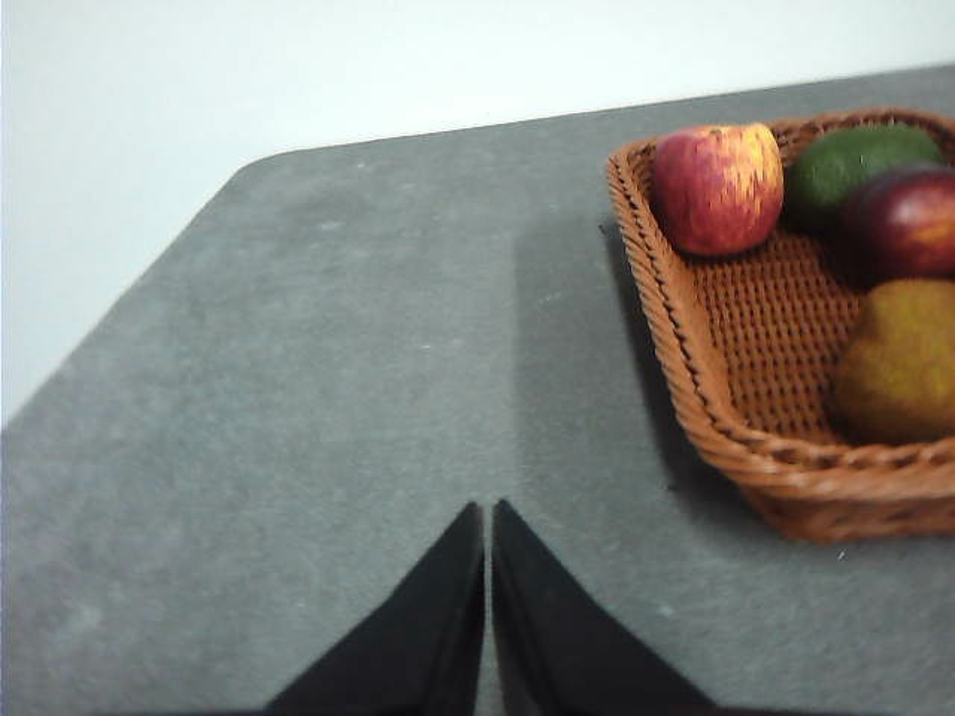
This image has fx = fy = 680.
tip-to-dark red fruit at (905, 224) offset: Right: 18.7 cm, then up: 2.0 cm, then forward: 20.6 cm
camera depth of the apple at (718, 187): 35.2 cm
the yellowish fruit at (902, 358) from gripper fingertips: 18.5 cm
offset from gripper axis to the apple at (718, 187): Right: 11.8 cm, then up: 3.1 cm
